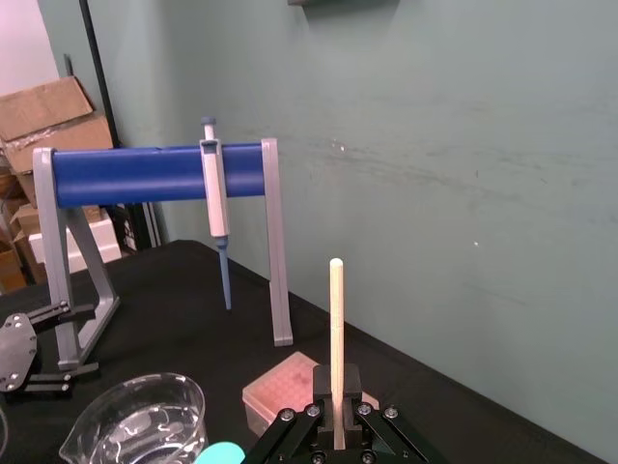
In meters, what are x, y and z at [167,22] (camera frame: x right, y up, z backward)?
(-0.461, 0.684, -1.197)

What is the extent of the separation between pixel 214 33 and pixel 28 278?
1.67 m

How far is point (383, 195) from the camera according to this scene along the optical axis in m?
0.80

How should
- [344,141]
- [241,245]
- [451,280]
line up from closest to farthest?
[451,280]
[344,141]
[241,245]

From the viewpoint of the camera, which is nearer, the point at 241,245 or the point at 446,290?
the point at 446,290

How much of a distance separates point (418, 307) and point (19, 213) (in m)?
1.63

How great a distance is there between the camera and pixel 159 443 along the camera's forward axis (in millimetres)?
296

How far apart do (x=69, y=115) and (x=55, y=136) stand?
11.1 cm

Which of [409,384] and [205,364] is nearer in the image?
[409,384]

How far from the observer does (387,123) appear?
74.1cm

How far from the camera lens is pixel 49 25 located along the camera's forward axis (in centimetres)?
204.9

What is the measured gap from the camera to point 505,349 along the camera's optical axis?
71.1 centimetres

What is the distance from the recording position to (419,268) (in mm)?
795

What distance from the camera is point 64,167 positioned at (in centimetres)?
46.3

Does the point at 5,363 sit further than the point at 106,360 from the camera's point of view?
No

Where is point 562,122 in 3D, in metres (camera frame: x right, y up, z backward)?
(0.357, 0.165, -0.538)

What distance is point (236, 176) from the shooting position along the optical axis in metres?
0.49

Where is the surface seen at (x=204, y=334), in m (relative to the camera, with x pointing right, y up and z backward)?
(-0.160, -0.143, -0.561)

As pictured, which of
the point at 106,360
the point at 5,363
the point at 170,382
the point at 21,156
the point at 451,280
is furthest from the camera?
the point at 21,156

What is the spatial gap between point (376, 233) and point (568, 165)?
15.37 inches

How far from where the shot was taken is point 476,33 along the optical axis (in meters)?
0.58

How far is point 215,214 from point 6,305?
18.08 inches

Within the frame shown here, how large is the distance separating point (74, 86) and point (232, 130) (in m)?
0.91
